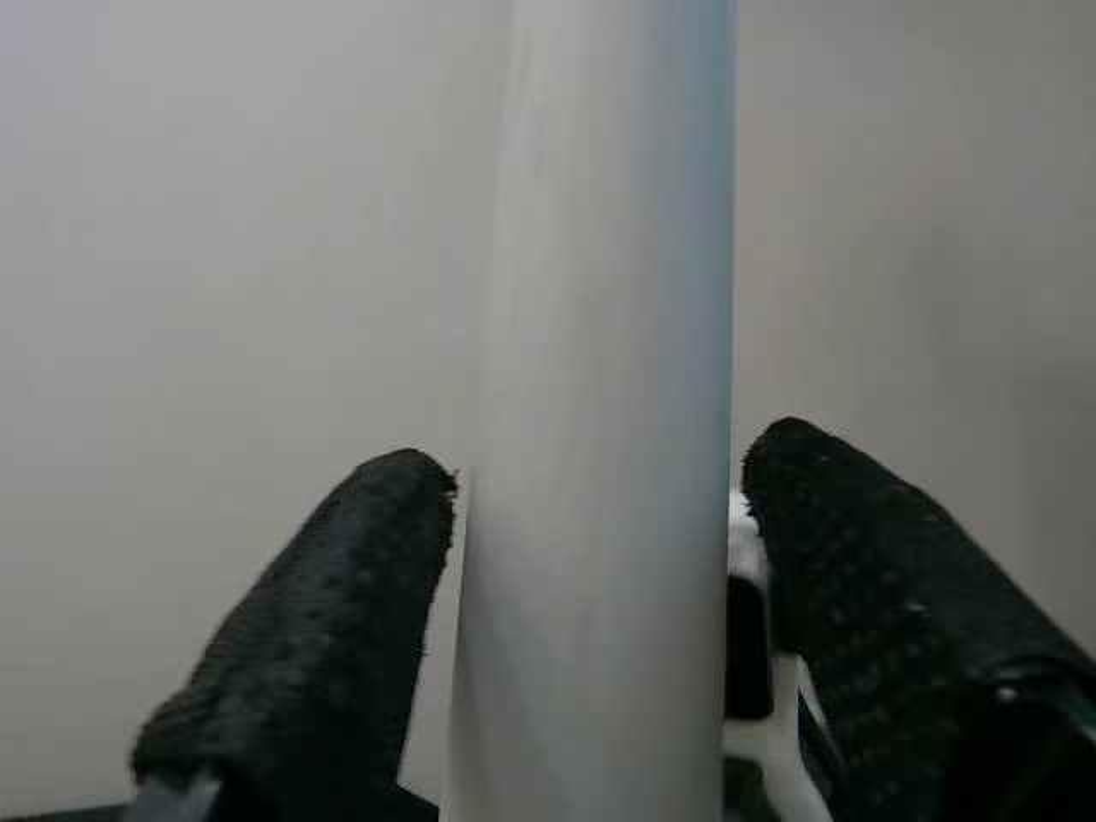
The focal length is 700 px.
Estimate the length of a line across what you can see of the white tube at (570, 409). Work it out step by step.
Physical size ≈ 3.4 cm
Edges: (481, 407), (727, 414)
Size in the image = √((727 - 481)² + (414 - 407)²) = 246 px
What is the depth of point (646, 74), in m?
0.09
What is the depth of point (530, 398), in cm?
9.1
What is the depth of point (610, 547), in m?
0.09
